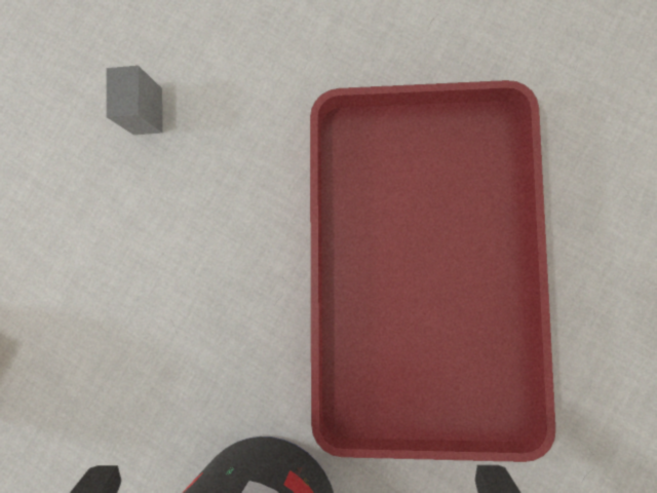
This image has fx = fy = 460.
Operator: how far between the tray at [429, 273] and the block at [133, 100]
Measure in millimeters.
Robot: 176 mm.
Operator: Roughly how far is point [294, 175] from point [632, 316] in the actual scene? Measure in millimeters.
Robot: 188 mm.
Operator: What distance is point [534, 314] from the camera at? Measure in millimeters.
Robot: 224 mm.
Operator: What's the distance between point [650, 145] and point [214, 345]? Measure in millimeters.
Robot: 251 mm.
